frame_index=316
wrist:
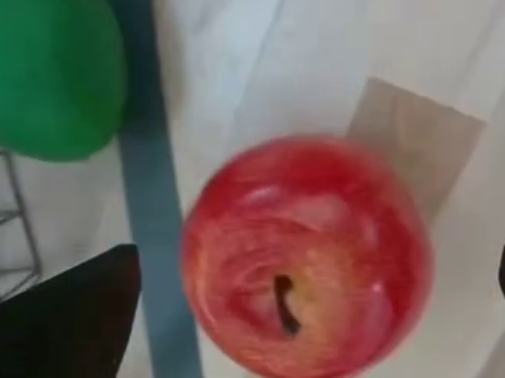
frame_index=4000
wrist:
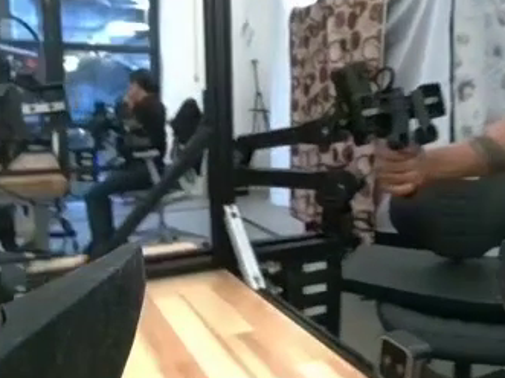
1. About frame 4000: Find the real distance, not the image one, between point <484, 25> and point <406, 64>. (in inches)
22.8 inches.
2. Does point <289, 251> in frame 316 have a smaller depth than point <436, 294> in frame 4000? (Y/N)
Y.
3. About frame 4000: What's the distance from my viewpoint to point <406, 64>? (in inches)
112.9 inches.
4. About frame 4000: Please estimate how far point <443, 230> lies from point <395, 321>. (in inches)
15.3 inches.
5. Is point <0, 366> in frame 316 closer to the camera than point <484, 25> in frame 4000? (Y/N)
Y.
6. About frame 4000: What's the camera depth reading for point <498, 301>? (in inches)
46.1 inches.
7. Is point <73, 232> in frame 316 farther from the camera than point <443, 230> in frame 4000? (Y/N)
N.
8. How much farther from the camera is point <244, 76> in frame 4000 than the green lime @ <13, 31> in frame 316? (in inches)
177.5 inches.
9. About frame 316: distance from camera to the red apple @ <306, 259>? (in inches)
5.4 inches.
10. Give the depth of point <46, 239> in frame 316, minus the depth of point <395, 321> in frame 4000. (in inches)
-38.8 inches.
